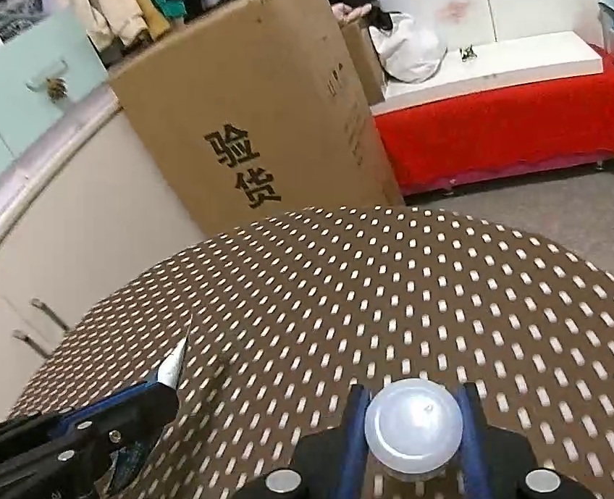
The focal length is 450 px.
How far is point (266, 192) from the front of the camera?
1051 millimetres

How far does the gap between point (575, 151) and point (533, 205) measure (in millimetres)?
214

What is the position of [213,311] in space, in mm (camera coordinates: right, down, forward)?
(-64, 40, 295)

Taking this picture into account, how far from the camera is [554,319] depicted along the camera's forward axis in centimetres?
17.8

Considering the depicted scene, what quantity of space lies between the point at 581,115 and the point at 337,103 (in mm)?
702

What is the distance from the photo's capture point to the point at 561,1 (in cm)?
113.3

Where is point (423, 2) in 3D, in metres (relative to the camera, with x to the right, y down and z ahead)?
(0.337, -0.829, 1.288)

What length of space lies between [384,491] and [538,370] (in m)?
0.08

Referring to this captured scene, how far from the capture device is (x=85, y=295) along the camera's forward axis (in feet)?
2.73

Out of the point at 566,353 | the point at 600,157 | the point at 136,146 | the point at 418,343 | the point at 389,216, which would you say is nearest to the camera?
the point at 566,353

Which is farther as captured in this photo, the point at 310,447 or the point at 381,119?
the point at 381,119

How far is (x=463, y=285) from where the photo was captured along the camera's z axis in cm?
21.5

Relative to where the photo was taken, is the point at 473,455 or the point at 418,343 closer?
the point at 473,455

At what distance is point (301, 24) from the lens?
83.3 cm

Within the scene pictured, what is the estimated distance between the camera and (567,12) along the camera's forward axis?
115.1 cm

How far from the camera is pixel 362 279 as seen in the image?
0.25 meters

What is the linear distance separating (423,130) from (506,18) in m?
0.54

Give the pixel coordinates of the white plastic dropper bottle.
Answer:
(413, 429)
